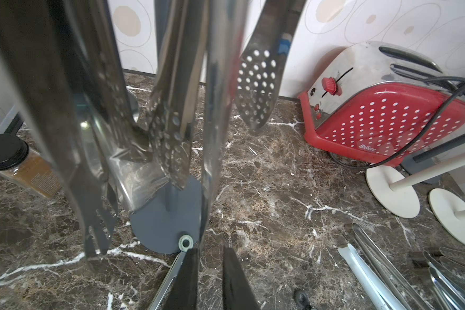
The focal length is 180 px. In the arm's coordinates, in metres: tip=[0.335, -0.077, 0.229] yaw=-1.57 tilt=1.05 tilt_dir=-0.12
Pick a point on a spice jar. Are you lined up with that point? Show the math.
Spice jar: at (5, 154)
Where the gripper would land if it went straight down: (181, 271)
Error right in the picture: about -0.225 m
Error up in the picture: about 0.110 m
Picture right, in the arm's axes = (cos(yaw), sin(yaw)) = (cos(-1.57), sin(-1.57)) = (0.001, -1.000)
Picture up, in the arm's axes = (-sin(yaw), cos(yaw)) = (1.000, 0.001)
Move = error right * picture right + error up * picture up = -0.225 * (0.001, -1.000) + 0.110 * (1.000, 0.001) = (0.110, 0.225) m
Goal = tip + move = (0.335, -0.077) + (0.110, 0.225) = (0.445, 0.148) m
Distance to move = sqrt(0.110^2 + 0.225^2) = 0.250 m
Lined up (within 0.02 m)? 0.250 >= 0.02, so no
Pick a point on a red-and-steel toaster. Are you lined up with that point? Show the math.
Red-and-steel toaster: at (369, 104)
Where the gripper would land if it went straight down: (181, 271)
Error right in the picture: about 0.331 m
Error up in the picture: about 0.254 m
Picture right, in the arm's axes = (cos(yaw), sin(yaw)) = (cos(-1.57), sin(-1.57)) = (0.001, -1.000)
Picture up, in the arm's axes = (-sin(yaw), cos(yaw)) = (1.000, 0.001)
Move = error right * picture right + error up * picture up = 0.331 * (0.001, -1.000) + 0.254 * (1.000, 0.001) = (0.254, -0.331) m
Goal = tip + move = (0.335, -0.077) + (0.254, -0.331) = (0.589, -0.408) m
Distance to move = sqrt(0.254^2 + (-0.331)^2) = 0.417 m
Lined up (within 0.02 m)? 0.417 >= 0.02, so no
